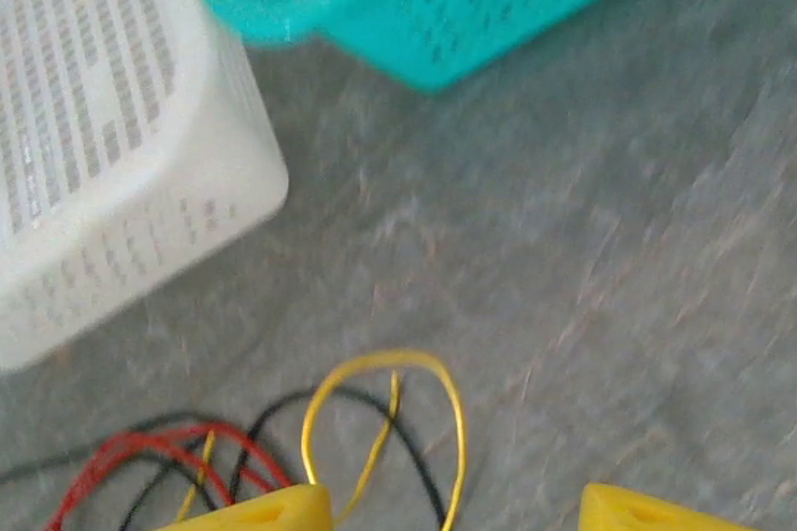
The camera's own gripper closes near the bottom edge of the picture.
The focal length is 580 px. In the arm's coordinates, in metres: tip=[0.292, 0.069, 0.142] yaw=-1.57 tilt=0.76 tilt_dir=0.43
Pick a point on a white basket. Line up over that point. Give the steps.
White basket: pixel (130, 156)
Where the gripper would land: (587, 463)
Gap right in the picture ≈ -0.115 m
Gap up in the picture ≈ 0.094 m
Picture right, in the arm's axes = (cos(yaw), sin(yaw)) = (cos(-1.57), sin(-1.57)) = (0.001, -1.000)
Picture up, in the arm's axes = (-sin(yaw), cos(yaw)) = (1.000, 0.001)
Move = gap right × picture right + gap up × picture up = -0.115 × (0.001, -1.000) + 0.094 × (1.000, 0.001) = (0.094, 0.115) m
New position = tip + move = (0.292, 0.069) + (0.094, 0.115) = (0.386, 0.184) m
Distance to move = √(0.094² + 0.115²) = 0.149 m
Lined up before moving (within 0.02 m)? 0.149 ≥ 0.02, so no
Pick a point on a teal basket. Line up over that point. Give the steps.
Teal basket: pixel (427, 13)
Where the gripper would land: (587, 463)
Gap right in the picture ≈ -0.035 m
Gap up in the picture ≈ 0.152 m
Picture right, in the arm's axes = (cos(yaw), sin(yaw)) = (cos(-1.57), sin(-1.57)) = (0.001, -1.000)
Picture up, in the arm's axes = (-sin(yaw), cos(yaw)) = (1.000, 0.001)
Move = gap right × picture right + gap up × picture up = -0.035 × (0.001, -1.000) + 0.152 × (1.000, 0.001) = (0.152, 0.035) m
New position = tip + move = (0.292, 0.069) + (0.152, 0.035) = (0.444, 0.104) m
Distance to move = √(0.152² + 0.035²) = 0.156 m
Lined up before moving (within 0.02 m)? 0.156 ≥ 0.02, so no
